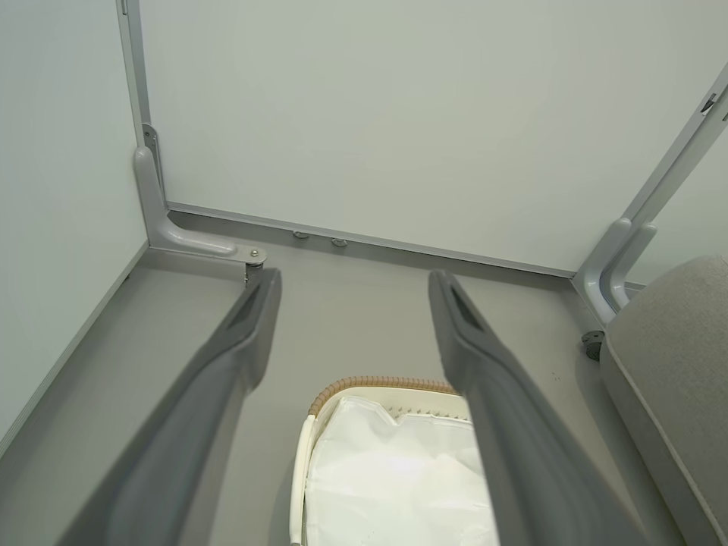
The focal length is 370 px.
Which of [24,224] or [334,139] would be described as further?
[334,139]

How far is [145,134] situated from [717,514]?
1010 millimetres

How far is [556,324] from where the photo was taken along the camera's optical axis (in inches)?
33.24

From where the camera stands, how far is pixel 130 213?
56.1 cm

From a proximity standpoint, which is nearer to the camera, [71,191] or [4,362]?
[4,362]

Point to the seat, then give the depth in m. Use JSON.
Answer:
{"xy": [715, 364], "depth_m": 0.483}

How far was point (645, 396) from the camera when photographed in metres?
0.571

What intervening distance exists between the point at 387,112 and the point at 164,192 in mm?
465

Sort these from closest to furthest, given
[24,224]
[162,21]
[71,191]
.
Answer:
1. [24,224]
2. [71,191]
3. [162,21]

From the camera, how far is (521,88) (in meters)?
0.620

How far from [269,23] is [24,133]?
38.0 cm

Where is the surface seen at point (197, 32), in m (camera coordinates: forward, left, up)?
(0.543, 0.259, 0.378)

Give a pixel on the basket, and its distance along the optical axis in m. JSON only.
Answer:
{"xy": [382, 385], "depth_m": 0.460}

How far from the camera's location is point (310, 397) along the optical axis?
582 millimetres

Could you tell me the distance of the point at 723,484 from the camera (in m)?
0.447

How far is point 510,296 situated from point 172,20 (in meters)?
0.853

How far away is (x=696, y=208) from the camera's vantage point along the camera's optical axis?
30.72 inches

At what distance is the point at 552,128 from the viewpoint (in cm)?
66.6

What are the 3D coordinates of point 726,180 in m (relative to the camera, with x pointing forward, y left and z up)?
(0.740, -0.728, 0.186)
